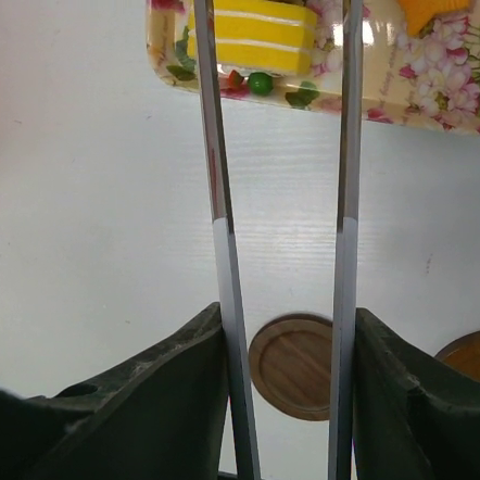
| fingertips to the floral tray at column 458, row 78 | 167 mm |
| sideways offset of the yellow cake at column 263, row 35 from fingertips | left: 15 mm |
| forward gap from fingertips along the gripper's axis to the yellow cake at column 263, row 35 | 147 mm |
